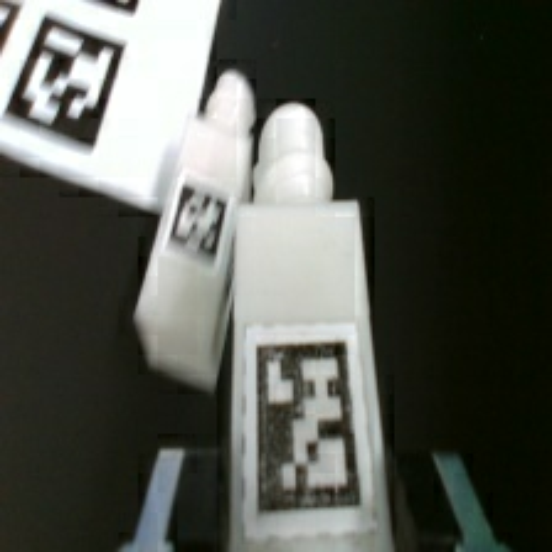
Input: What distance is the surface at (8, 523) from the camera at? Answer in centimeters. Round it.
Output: 15 cm
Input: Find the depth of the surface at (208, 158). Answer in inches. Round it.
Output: 7 in
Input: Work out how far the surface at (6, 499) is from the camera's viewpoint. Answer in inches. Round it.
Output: 6 in
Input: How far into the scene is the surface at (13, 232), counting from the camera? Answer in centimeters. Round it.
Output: 18 cm
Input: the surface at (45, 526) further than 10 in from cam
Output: no
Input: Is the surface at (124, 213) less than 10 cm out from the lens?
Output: no
